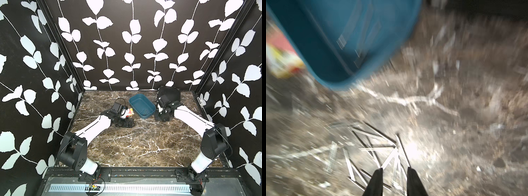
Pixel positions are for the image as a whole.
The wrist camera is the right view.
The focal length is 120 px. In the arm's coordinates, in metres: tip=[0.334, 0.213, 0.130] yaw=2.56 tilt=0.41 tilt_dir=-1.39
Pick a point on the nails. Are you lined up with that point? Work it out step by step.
Nails: at (376, 149)
Spot straight below the gripper: (413, 126)
Offset right in the image: about -0.071 m
Offset up in the image: about -0.050 m
Image right, in the arm's axes = (cos(yaw), sin(yaw)) = (cos(2.56), sin(2.56)) = (-0.836, 0.549)
Image up, in the arm's axes = (-sin(yaw), cos(yaw)) = (-0.549, -0.836)
Move = offset right * image right + offset up * image up = -0.071 * (-0.836, 0.549) + (-0.050) * (-0.549, -0.836) = (0.087, 0.003) m
Goal = tip + move = (0.334, 0.213) + (0.087, 0.003) = (0.421, 0.216) m
Length of the move = sqrt(0.087^2 + 0.003^2) = 0.087 m
Lined up (within 0.02 m)? 0.087 >= 0.02, so no
